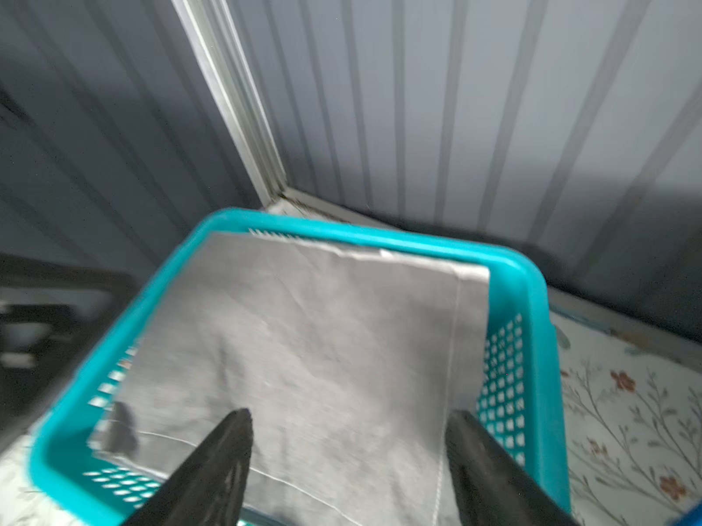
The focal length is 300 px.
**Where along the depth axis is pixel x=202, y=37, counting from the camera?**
around 0.382m

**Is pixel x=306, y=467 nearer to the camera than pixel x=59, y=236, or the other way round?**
pixel x=306, y=467

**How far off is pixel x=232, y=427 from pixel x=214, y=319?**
around 0.187m

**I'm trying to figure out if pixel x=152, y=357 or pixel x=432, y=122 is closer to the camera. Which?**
pixel x=152, y=357

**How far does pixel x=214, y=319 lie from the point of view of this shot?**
around 0.252m

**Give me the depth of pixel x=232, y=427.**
around 0.084m

